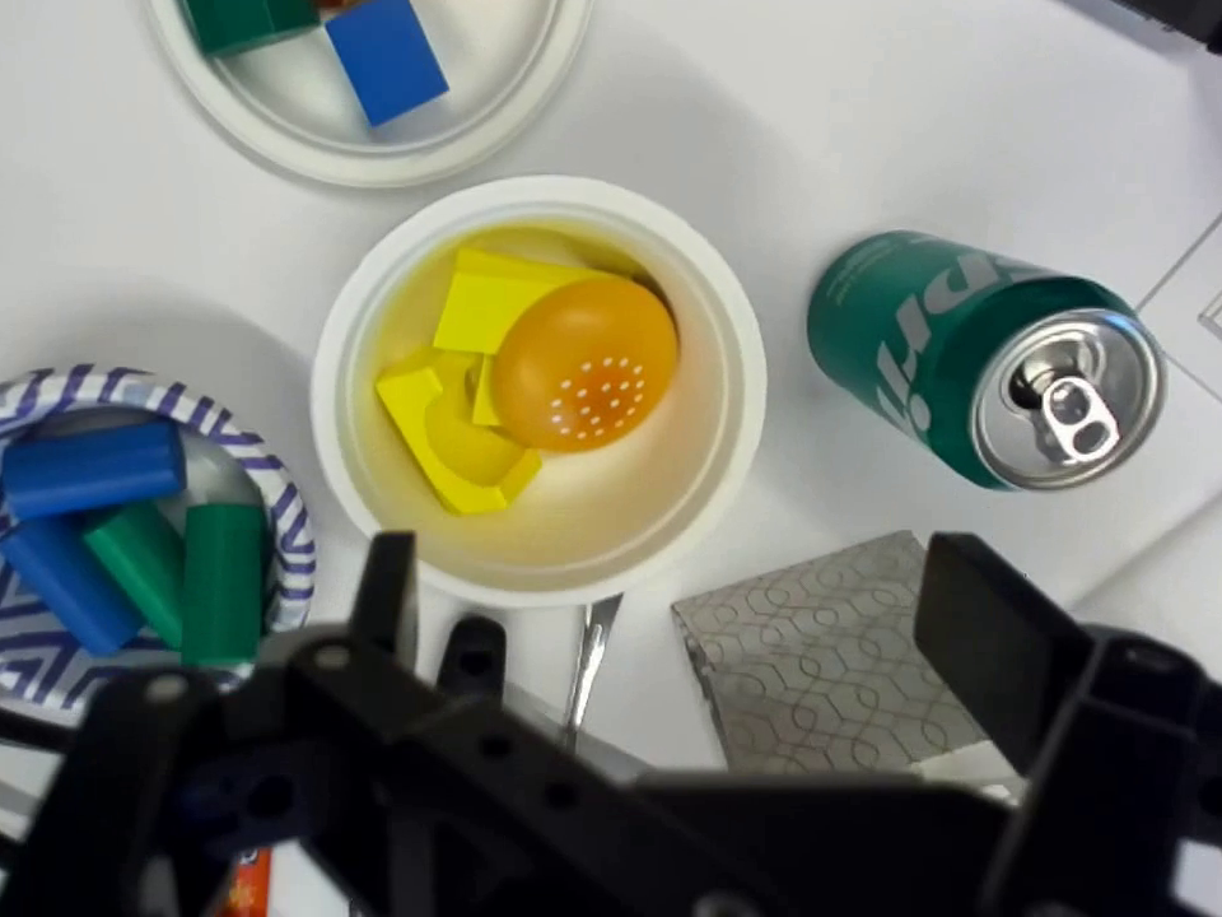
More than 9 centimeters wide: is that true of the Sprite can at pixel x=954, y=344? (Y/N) N
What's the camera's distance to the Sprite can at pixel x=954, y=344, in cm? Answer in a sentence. From the lens, the Sprite can at pixel x=954, y=344 is about 26.0 centimeters away.
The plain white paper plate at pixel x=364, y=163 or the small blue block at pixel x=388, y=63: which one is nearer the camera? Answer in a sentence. Between the plain white paper plate at pixel x=364, y=163 and the small blue block at pixel x=388, y=63, the lens is nearest to the small blue block.
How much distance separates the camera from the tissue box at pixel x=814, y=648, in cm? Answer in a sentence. The camera sees the tissue box at pixel x=814, y=648 at a depth of 35.4 centimeters.
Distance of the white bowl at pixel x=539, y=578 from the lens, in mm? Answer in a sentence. The white bowl at pixel x=539, y=578 appears at a camera distance of 337 millimeters.
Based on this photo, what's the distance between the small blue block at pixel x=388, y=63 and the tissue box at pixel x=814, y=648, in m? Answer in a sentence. The direct distance between the small blue block at pixel x=388, y=63 and the tissue box at pixel x=814, y=648 works out to 0.255 meters.
